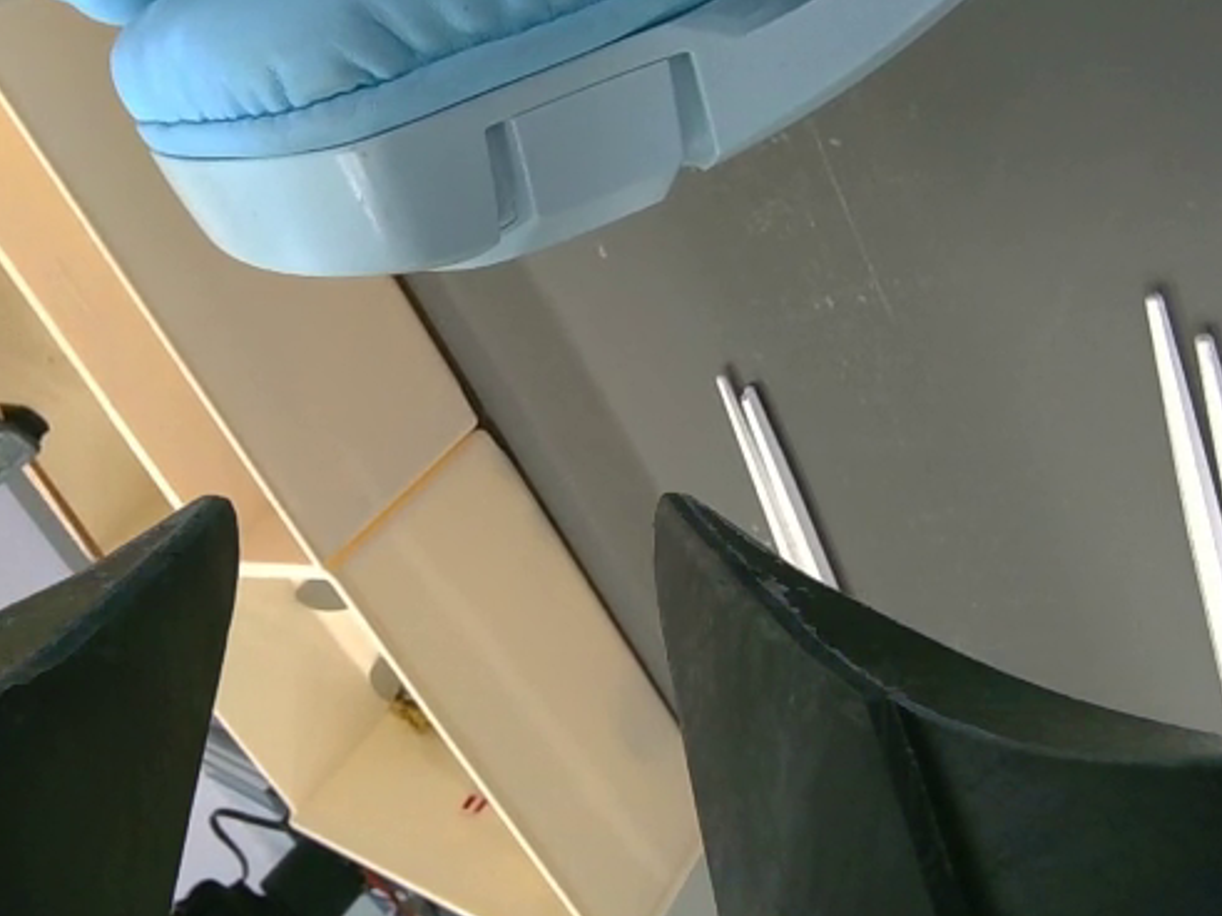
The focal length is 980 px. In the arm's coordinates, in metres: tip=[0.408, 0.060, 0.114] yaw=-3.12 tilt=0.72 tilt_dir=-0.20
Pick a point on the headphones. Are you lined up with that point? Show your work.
Headphones: at (481, 73)
Where the gripper would land, going straight down: (749, 240)
Gap right in the image: about -0.008 m
Gap up in the image: about 0.062 m
Image right, in the arm's axes = (cos(yaw), sin(yaw)) = (cos(-3.12), sin(-3.12)) = (-1.000, -0.022)
Image up, in the arm's axes = (-sin(yaw), cos(yaw)) = (0.022, -1.000)
Move = gap right * image right + gap up * image up = -0.008 * (-1.000, -0.022) + 0.062 * (0.022, -1.000) = (0.009, -0.062) m
Target = tip + move = (0.408, 0.060) + (0.009, -0.062) = (0.417, -0.002) m
Length of the move = sqrt(0.009^2 + (-0.062)^2) = 0.063 m
Lined up (within 0.02 m)? 0.063 >= 0.02, so no
